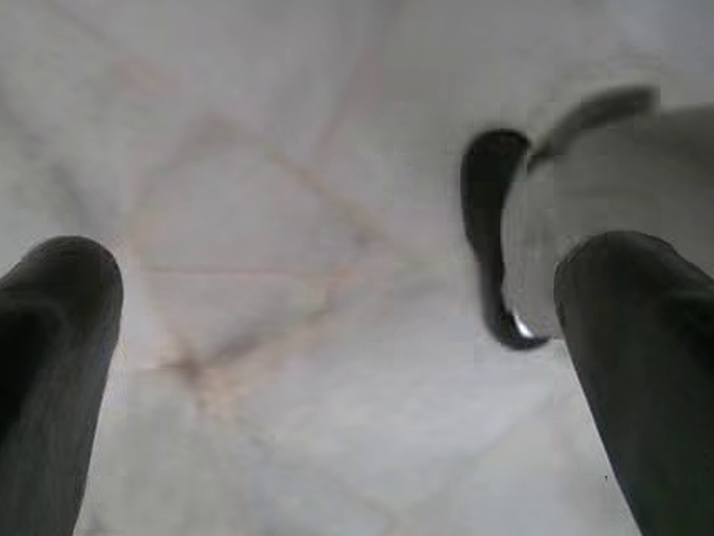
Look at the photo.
Check whether the distance from the camera to the floor at <252, 85> exceeds 40 cm. Answer yes or no. yes
Check whether the distance from the camera to the spot at pixel <472, 234> exceeds 26 cm. Answer yes or no. yes
Check whether the distance from the camera to the spot at pixel <341, 179> exceeds 30 cm. Answer yes or no. yes
